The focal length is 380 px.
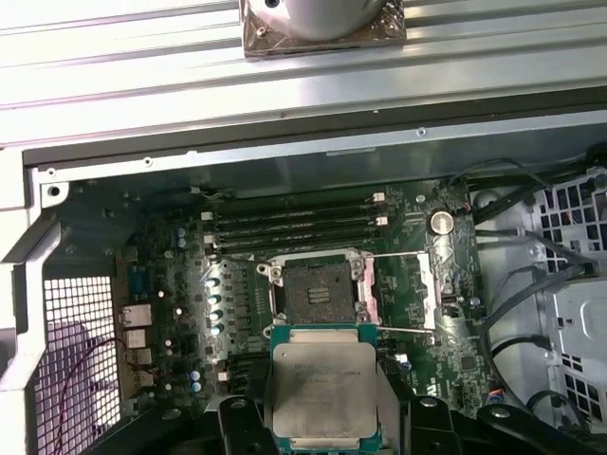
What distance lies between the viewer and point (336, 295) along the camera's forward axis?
1.065 ft

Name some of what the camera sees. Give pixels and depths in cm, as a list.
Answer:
- cpu cover (367, 294): 31.9 cm

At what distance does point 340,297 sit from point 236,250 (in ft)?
0.324

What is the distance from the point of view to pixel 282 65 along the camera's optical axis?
0.372 m

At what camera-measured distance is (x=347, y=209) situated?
0.332 meters

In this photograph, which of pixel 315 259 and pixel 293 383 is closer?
pixel 293 383

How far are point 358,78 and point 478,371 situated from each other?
291 mm

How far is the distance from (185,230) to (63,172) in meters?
0.149

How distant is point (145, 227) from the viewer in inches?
13.25

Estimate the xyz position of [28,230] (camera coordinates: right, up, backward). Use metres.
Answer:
(-0.141, 0.000, -0.192)

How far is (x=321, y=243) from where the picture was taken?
33.1 centimetres

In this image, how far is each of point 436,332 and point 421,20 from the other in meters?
0.302

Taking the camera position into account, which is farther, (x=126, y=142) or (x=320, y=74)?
(x=320, y=74)

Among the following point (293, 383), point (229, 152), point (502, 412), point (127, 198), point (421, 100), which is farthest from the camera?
point (421, 100)

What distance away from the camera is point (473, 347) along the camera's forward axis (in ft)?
1.059

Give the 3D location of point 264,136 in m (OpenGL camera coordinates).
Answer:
(-0.018, 0.047, -0.187)

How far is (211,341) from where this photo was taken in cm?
32.7

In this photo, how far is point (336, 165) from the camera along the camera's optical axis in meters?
0.257
